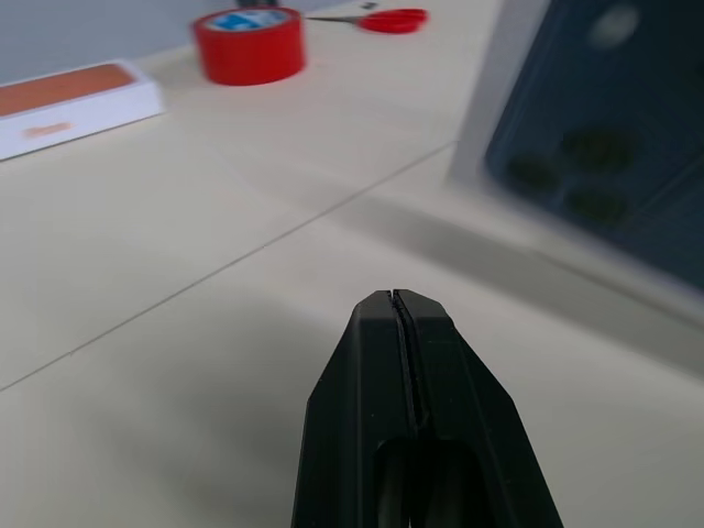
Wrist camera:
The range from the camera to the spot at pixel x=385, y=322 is 7.5 cm.
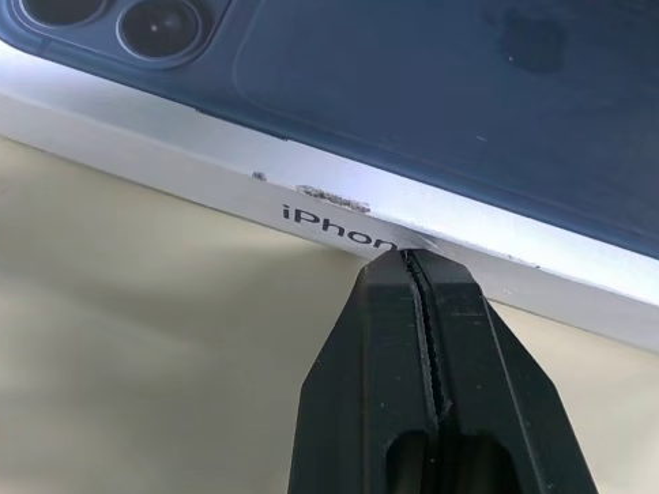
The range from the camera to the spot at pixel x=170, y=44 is 9.1 cm.
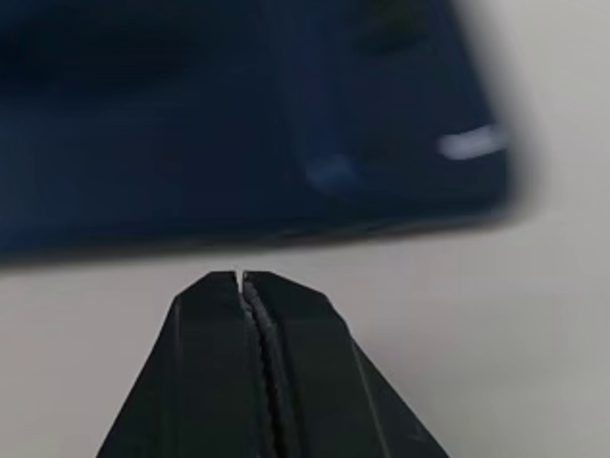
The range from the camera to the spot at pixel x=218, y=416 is 6.4 cm.
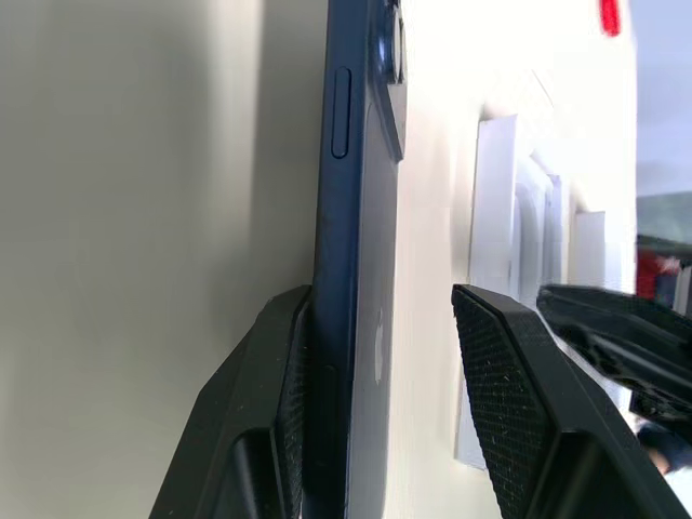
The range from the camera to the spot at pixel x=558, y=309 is 15.8 cm.
